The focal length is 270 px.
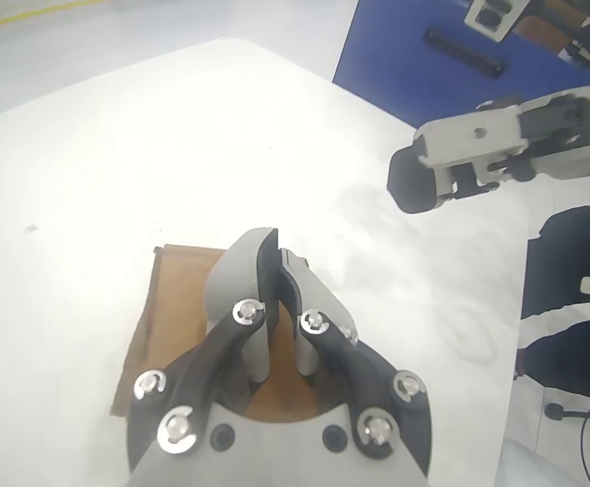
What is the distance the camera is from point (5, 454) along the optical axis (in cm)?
12.5

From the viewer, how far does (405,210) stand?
24.7 cm

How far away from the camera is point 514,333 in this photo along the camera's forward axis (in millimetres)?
260

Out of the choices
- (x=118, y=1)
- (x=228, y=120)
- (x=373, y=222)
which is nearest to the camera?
(x=373, y=222)

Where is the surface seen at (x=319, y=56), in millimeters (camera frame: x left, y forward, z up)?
(-203, 2234, 1565)

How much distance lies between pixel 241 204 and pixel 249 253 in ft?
0.567

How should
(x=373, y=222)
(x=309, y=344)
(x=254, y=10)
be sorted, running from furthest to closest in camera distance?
1. (x=254, y=10)
2. (x=373, y=222)
3. (x=309, y=344)

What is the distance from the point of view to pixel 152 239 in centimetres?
22.8

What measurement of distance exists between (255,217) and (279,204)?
3.2 centimetres

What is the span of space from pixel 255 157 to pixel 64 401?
11.15 inches

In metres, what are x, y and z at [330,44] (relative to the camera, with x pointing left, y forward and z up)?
(-0.322, 2.430, 1.810)

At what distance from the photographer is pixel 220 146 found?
316mm

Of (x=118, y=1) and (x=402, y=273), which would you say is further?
(x=118, y=1)

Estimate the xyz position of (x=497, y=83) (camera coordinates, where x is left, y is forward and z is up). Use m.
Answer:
(-0.323, 0.422, 0.255)

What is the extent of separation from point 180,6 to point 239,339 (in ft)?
10.611

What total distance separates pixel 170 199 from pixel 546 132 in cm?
27.6

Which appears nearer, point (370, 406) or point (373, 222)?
point (370, 406)

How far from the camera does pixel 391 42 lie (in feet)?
1.534

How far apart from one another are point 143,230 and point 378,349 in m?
0.230

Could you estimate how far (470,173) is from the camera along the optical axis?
8.10 inches

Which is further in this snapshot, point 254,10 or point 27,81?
point 254,10

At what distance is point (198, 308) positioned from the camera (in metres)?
0.198

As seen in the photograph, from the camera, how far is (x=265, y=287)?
0.104 m
